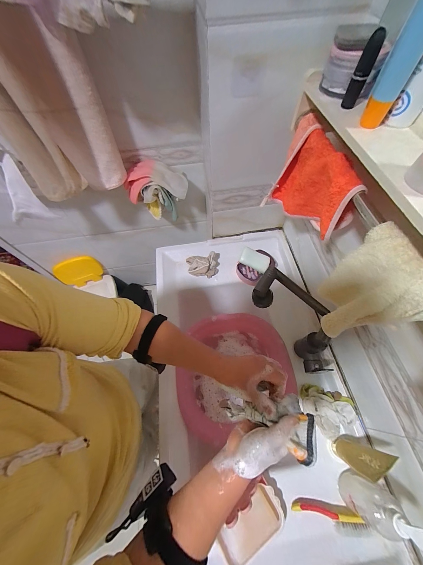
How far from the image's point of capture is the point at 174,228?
1056mm

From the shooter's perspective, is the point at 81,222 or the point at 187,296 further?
the point at 81,222

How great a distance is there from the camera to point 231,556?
0.406 metres

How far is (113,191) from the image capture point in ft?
2.555

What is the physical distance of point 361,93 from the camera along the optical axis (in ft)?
0.951

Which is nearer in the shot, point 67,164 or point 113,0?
point 113,0

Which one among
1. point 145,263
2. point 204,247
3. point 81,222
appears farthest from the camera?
point 145,263

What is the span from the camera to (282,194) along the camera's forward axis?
1.651ft

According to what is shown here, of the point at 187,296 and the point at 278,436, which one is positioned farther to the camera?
the point at 187,296

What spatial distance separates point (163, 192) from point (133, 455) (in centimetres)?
73.6

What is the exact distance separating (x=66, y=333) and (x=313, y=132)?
52.2 cm

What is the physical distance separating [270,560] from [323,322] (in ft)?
1.617

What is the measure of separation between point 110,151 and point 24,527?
0.725 m

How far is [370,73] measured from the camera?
270mm

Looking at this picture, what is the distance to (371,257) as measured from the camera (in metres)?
0.271

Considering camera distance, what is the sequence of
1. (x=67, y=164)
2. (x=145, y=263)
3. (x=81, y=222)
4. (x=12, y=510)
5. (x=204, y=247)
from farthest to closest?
(x=145, y=263), (x=81, y=222), (x=204, y=247), (x=67, y=164), (x=12, y=510)

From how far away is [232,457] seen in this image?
12.08 inches

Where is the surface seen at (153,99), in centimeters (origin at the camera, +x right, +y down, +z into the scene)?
(-17.3, -54.6, 59.4)

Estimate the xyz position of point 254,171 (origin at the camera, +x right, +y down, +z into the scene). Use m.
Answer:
(0.125, -0.326, 0.594)

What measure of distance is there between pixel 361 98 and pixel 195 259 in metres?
0.531

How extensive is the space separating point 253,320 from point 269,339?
0.242 feet

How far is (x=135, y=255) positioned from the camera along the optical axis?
120.0 centimetres

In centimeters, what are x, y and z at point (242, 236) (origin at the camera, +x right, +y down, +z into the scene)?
(11.4, -17.3, 76.5)
